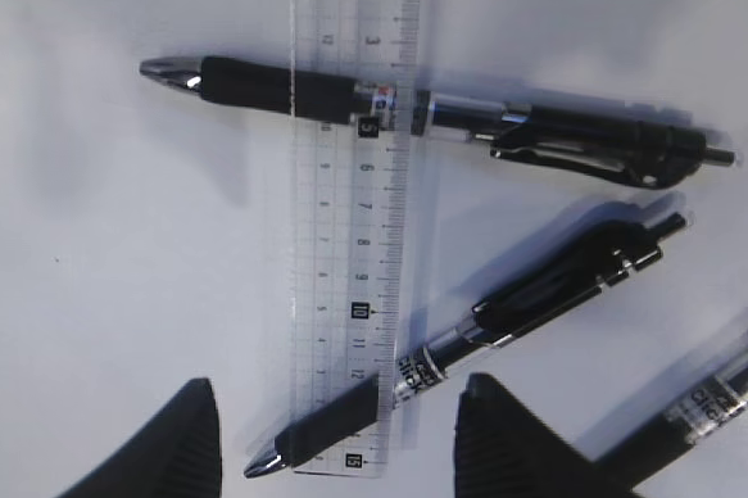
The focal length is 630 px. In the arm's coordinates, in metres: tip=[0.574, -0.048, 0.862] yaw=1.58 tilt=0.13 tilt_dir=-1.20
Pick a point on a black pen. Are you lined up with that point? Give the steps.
Black pen: at (712, 402)
Going straight down, the gripper lands at: (356, 251)
Offset right in the image ≈ 0.101 m
Offset up in the image ≈ -0.036 m
Image right, in the arm's axes = (cos(yaw), sin(yaw)) = (cos(1.58), sin(1.58)) = (-0.009, 1.000)
Image up, in the arm's axes = (-sin(yaw), cos(yaw)) = (-1.000, -0.009)
Move = offset right · image right + offset up · image up = 0.101 · (-0.009, 1.000) + (-0.036) · (-1.000, -0.009) = (0.035, 0.101) m
Goal = tip + move = (0.574, -0.048) + (0.035, 0.101) = (0.609, 0.053) m
Distance to move = √(0.035² + 0.101²) = 0.107 m
Lined up (within 0.02 m)? 0.107 ≥ 0.02, so no
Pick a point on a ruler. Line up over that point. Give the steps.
Ruler: at (353, 23)
Going straight down, the gripper lands at: (356, 251)
Offset right in the image ≈ -0.002 m
Offset up in the image ≈ 0.059 m
Image right, in the arm's axes = (cos(yaw), sin(yaw)) = (cos(1.58), sin(1.58)) = (-0.009, 1.000)
Image up, in the arm's axes = (-sin(yaw), cos(yaw)) = (-1.000, -0.009)
Move = offset right · image right + offset up · image up = -0.002 · (-0.009, 1.000) + 0.059 · (-1.000, -0.009) = (-0.059, -0.003) m
Goal = tip + move = (0.574, -0.048) + (-0.059, -0.003) = (0.515, -0.051) m
Distance to move = √((-0.059)² + (-0.003)²) = 0.059 m
Lined up before the move (within 0.02 m)? 0.059 ≥ 0.02, so no
